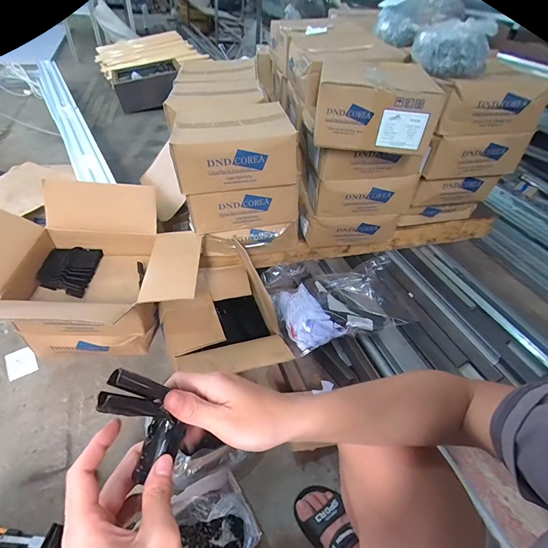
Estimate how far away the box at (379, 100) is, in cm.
86.5
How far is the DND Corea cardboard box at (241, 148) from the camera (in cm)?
90.4
